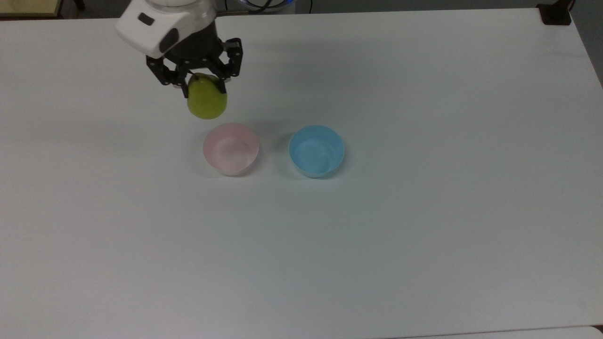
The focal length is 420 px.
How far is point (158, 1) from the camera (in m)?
0.48
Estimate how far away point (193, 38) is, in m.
0.55
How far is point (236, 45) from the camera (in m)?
0.62
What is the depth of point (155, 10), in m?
0.49
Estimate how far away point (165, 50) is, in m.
0.51
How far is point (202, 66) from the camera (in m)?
0.63
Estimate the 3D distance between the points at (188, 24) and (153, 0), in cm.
4.5
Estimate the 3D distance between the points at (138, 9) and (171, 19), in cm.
4.3
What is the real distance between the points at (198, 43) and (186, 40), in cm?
1.6
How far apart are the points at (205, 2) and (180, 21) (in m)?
0.04
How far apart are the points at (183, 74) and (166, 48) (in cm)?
12.9
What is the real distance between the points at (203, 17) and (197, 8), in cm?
1.9
